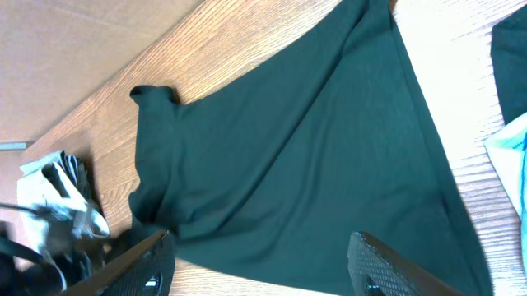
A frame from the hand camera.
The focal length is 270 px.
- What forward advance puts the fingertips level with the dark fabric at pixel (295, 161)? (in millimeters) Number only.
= 272
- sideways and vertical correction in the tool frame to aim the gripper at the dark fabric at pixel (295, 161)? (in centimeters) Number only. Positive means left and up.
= [-4.7, -10.9]
